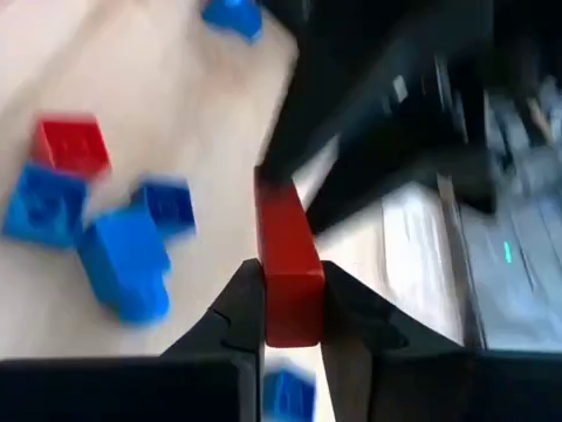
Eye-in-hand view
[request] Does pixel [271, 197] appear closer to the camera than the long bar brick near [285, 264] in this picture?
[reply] no
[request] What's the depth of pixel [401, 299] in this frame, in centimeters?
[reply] approx. 41.0 centimeters
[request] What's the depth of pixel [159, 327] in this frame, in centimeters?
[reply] approx. 21.1 centimeters
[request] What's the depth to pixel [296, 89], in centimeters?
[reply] approx. 12.0 centimeters
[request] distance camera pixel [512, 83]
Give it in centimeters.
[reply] approx. 14.4 centimeters
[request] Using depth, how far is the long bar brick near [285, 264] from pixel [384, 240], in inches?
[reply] approx. 14.4 inches
